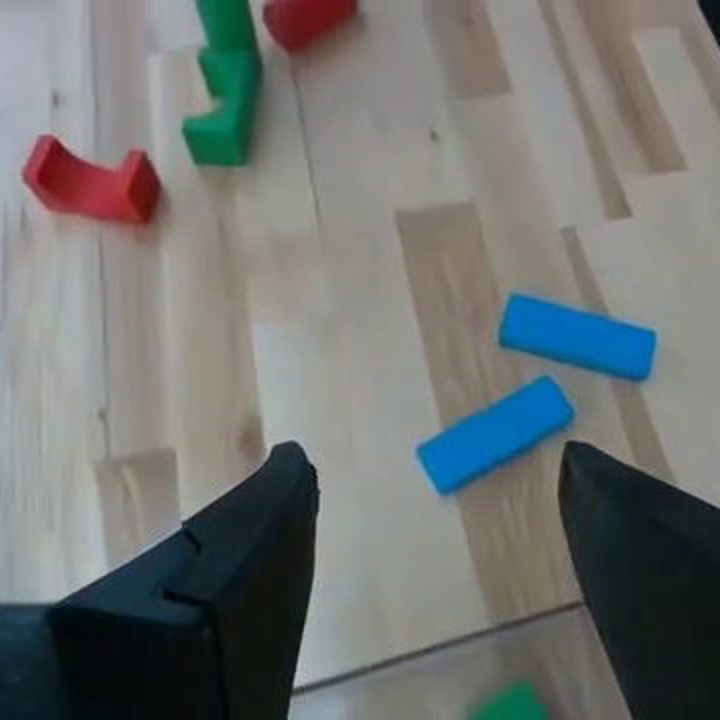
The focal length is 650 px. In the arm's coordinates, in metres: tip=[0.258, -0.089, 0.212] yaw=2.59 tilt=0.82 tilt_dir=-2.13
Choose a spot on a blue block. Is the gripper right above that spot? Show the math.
Blue block: at (499, 433)
Spot straight below the gripper: (403, 616)
Gap right in the picture ≈ 0.046 m
Gap up in the picture ≈ 0.079 m
Picture right, in the arm's axes = (cos(yaw), sin(yaw)) = (cos(2.59), sin(2.59)) = (-0.852, 0.524)
Picture up, in the arm's axes = (-sin(yaw), cos(yaw)) = (-0.524, -0.852)
Move = gap right × picture right + gap up × picture up = 0.046 × (-0.852, 0.524) + 0.079 × (-0.524, -0.852) = (-0.081, -0.043) m
New position = tip + move = (0.258, -0.089) + (-0.081, -0.043) = (0.177, -0.132) m
Length of the move = √((-0.081)² + (-0.043)²) = 0.092 m
Lined up (within 0.02 m)? 0.092 ≥ 0.02, so no
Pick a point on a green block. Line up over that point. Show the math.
Green block: at (219, 131)
Spot straight below the gripper: (403, 616)
Gap right in the picture ≈ -0.096 m
Gap up in the picture ≈ 0.240 m
Picture right, in the arm's axes = (cos(yaw), sin(yaw)) = (cos(2.59), sin(2.59)) = (-0.852, 0.524)
Picture up, in the arm's axes = (-sin(yaw), cos(yaw)) = (-0.524, -0.852)
Move = gap right × picture right + gap up × picture up = -0.096 × (-0.852, 0.524) + 0.240 × (-0.524, -0.852) = (-0.044, -0.255) m
New position = tip + move = (0.258, -0.089) + (-0.044, -0.255) = (0.214, -0.344) m
Length of the move = √((-0.044)² + (-0.255)²) = 0.259 m
Already lined up (within 0.02 m)? 0.259 ≥ 0.02, so no
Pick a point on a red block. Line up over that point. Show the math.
Red block: at (81, 189)
Spot straight below the gripper: (403, 616)
Gap right in the picture ≈ -0.176 m
Gap up in the picture ≈ 0.219 m
Picture right, in the arm's axes = (cos(yaw), sin(yaw)) = (cos(2.59), sin(2.59)) = (-0.852, 0.524)
Picture up, in the arm's axes = (-sin(yaw), cos(yaw)) = (-0.524, -0.852)
Move = gap right × picture right + gap up × picture up = -0.176 × (-0.852, 0.524) + 0.219 × (-0.524, -0.852) = (0.035, -0.279) m
New position = tip + move = (0.258, -0.089) + (0.035, -0.279) = (0.293, -0.368) m
Length of the move = √(0.035² + (-0.279)²) = 0.281 m
Already lined up (within 0.02 m)? 0.281 ≥ 0.02, so no
